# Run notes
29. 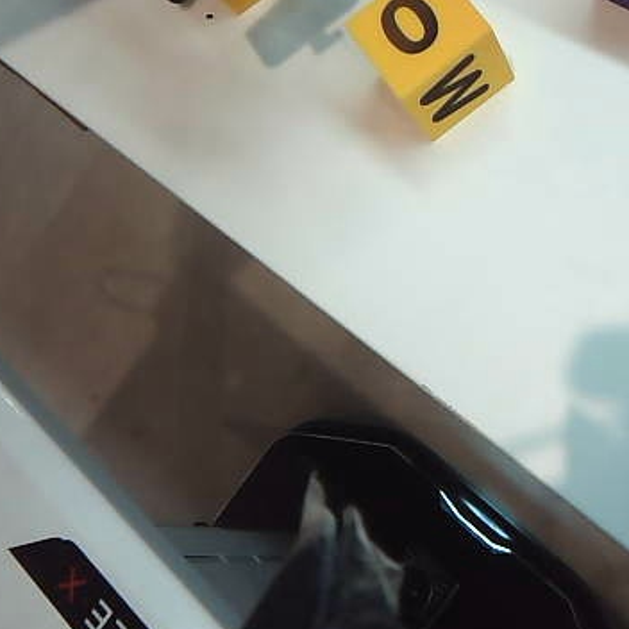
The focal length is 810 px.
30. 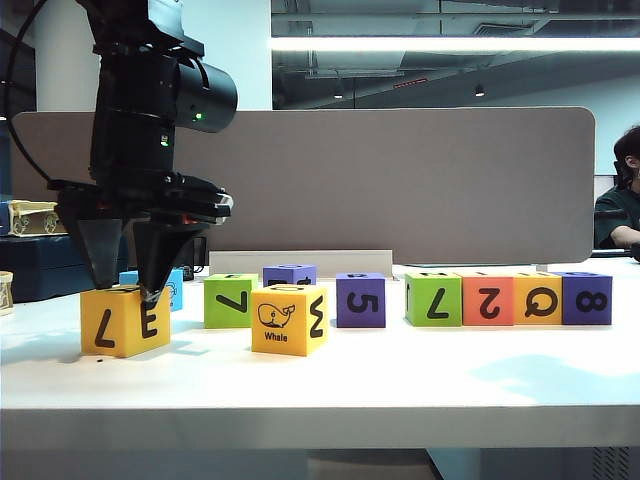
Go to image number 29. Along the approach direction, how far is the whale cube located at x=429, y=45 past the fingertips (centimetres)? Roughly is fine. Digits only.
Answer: 28
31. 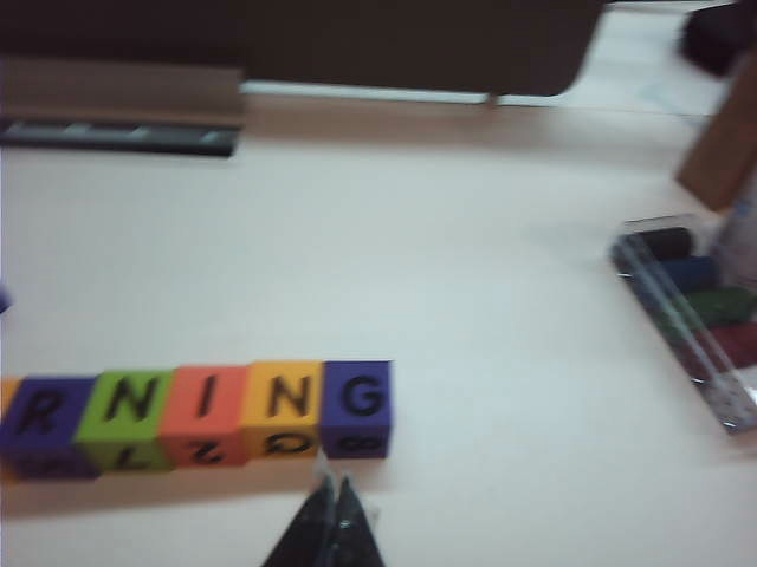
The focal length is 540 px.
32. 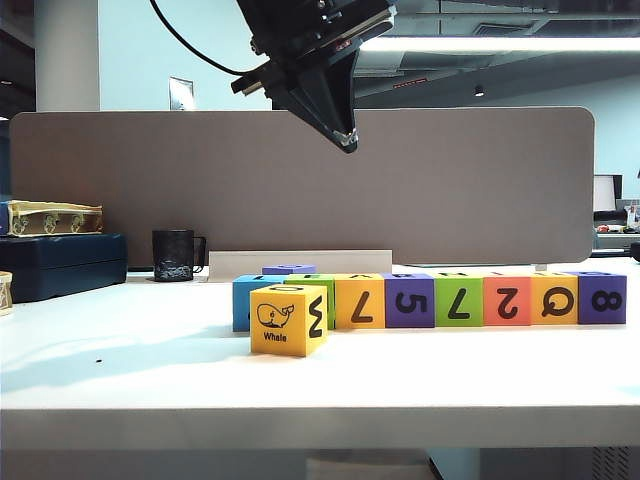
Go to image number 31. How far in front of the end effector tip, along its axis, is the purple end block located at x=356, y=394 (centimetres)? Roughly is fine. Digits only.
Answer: 21
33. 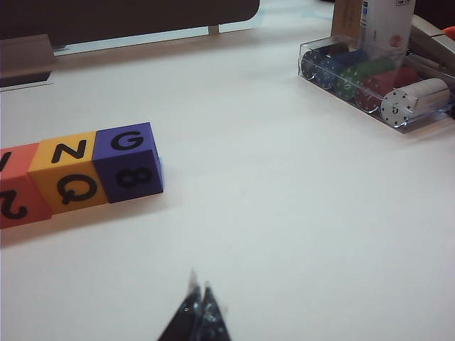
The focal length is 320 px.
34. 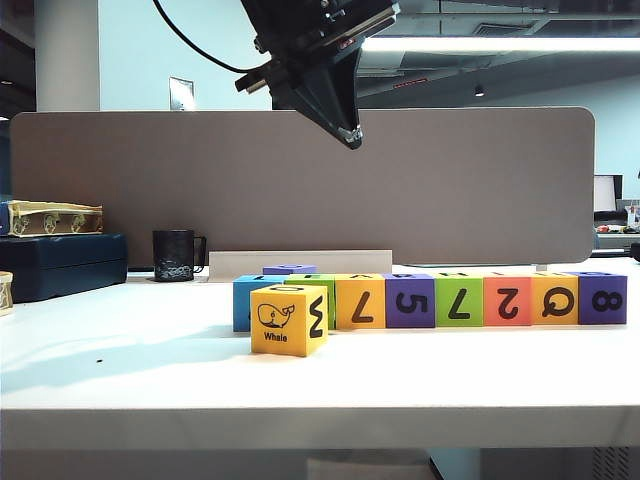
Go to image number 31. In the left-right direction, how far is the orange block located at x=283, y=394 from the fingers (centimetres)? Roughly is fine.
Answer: left 7
